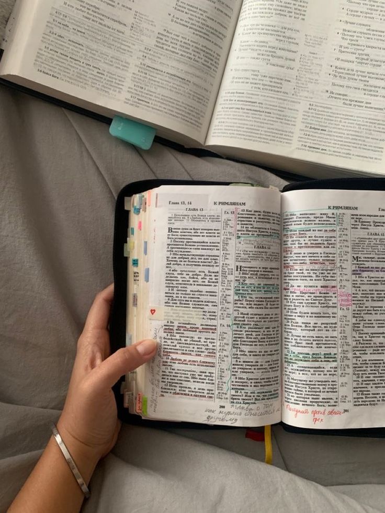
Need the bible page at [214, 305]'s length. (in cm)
19.0 centimeters

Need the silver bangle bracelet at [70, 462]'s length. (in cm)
6.3 centimeters

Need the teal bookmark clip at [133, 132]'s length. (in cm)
4.1 centimeters

